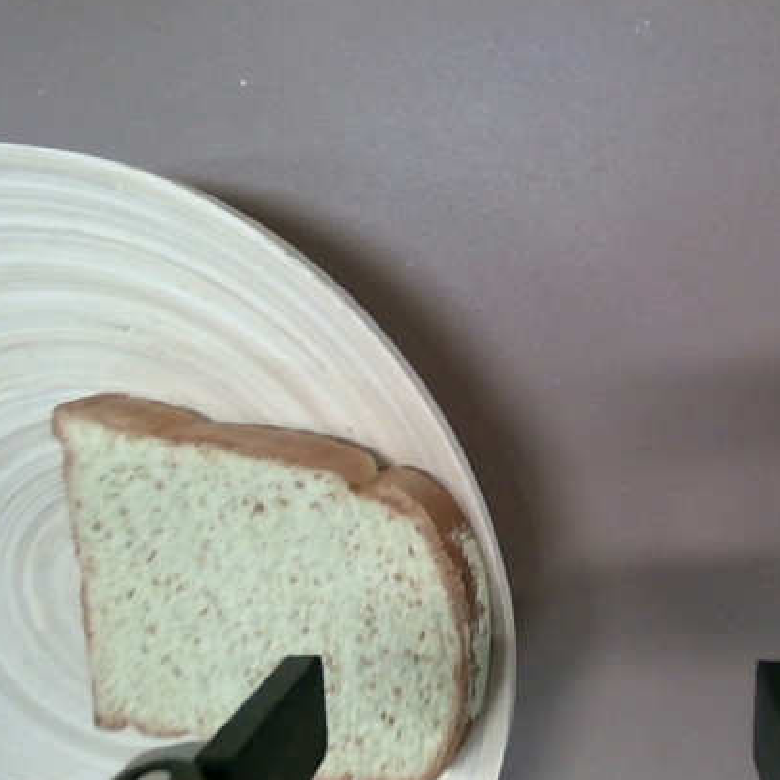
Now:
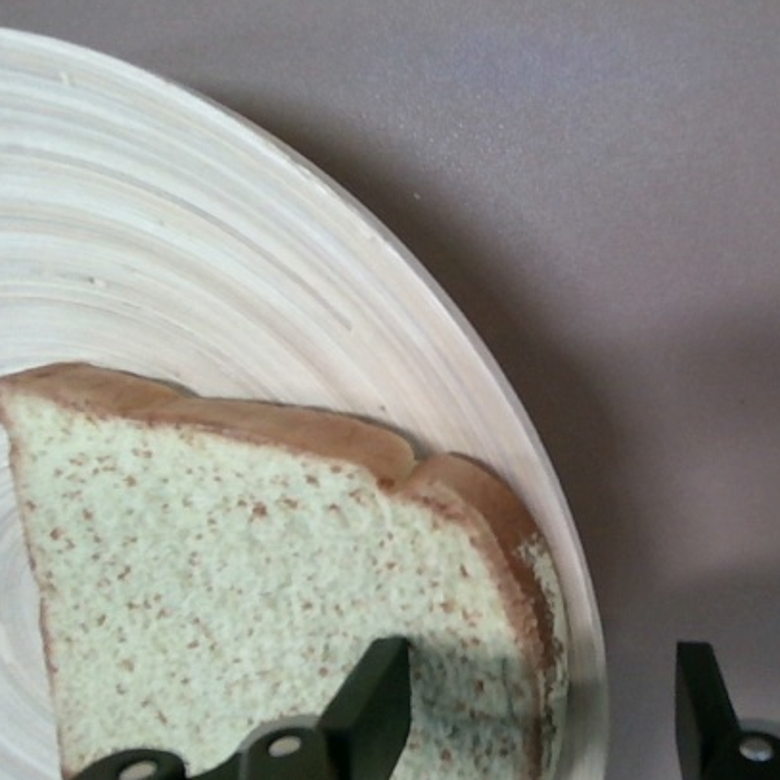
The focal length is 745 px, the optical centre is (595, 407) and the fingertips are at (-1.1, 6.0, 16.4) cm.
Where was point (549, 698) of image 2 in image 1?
[473, 644]
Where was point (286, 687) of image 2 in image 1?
[276, 643]
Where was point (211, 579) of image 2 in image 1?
[220, 561]
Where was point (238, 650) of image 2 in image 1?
[239, 615]
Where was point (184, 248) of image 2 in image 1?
[201, 307]
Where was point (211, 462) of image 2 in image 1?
[223, 471]
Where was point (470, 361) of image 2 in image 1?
[413, 398]
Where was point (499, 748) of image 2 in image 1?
[436, 683]
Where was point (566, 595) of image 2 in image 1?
[487, 569]
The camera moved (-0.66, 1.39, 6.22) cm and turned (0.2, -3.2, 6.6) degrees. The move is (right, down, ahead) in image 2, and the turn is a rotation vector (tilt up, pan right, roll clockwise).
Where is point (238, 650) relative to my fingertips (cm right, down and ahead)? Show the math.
Match in image 1: (239, 615)
Lens distortion: small
Without the rotation = (239, 615) rotated by (-0.2, 3.2, -6.6) degrees = (314, 649)
Disparity in x = 314 − 238 = 76 px
Pixels from centre = 314 − 595 = -281 px
Depth = (focal length × move right − pixels from centre × move ahead) ÷ disparity = (745 × (-0.66) − (-281) × 6.22) ÷ 76 = (-491.7 − (-1747.82)) ÷ 76 = 1256.12 ÷ 76 = 16.5 cm
Right of the camera = (x − centre x) × depth ÷ focal length = (238 − 595) × 16.5 ÷ 745 = -7.9 cm
Down from the camera = (y − centre y) × depth ÷ focal length = (650 − 407) × 16.5 ÷ 745 = 5.4 cm
From the fingertips = (right, down, depth) − fingertips = (-7.9, 5.4, 16.5) − (-1.1, 6.0, 16.4) = (-6.8, -0.6, 0.1) cm
Between the fingers? no
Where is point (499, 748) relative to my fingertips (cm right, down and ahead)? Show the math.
Match in image 1: (436, 683)
Lens distortion: small
Without the rotation = (436, 683) rotated by (-0.2, 3.2, -6.6) degrees = (511, 697)
Disparity in y = 697 − 748 = -51 px
Pixels from centre = 697 − 407 = 290 px
Depth = (focal length × move down − pixels from centre × move ahead) ÷ disparity = (745 × 1.39 − 290 × 6.22) ÷ (-51) = (1035.55 − 1803.8) ÷ (-51) = -768.25 ÷ (-51) = 15.1 cm
Right of the camera = (x − centre x) × depth ÷ focal length = (499 − 595) × 15.1 ÷ 745 = -1.9 cm
Down from the camera = (y − centre y) × depth ÷ focal length = (748 − 407) × 15.1 ÷ 745 = 6.9 cm
From the fingertips = (right, down, depth) − fingertips = (-1.9, 6.9, 15.1) − (-1.1, 6.0, 16.4) = (-0.8, 0.9, -1.3) cm
Between the fingers? yes
